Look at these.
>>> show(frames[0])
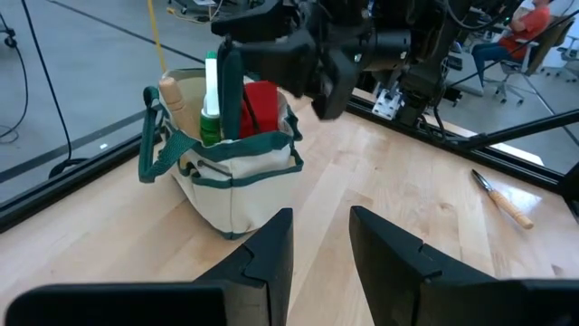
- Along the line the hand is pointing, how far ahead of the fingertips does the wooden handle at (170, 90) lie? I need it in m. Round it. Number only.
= 0.19
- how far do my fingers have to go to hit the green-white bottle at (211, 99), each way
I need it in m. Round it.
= left 0.09, up 0.02, forward 0.20
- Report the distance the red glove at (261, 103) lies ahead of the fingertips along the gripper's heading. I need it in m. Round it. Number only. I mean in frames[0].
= 0.24
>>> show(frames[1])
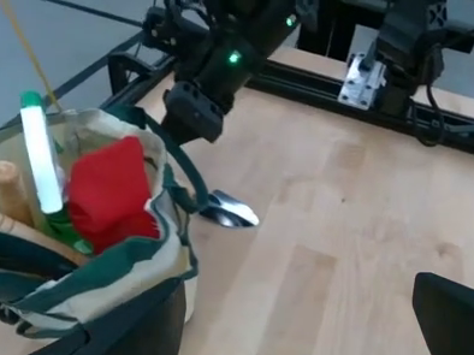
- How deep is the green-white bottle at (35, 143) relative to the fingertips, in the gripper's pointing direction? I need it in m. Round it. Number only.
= 0.17
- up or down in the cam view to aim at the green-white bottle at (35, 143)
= up
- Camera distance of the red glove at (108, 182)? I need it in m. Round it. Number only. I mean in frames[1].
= 0.27
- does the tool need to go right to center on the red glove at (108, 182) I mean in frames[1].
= no
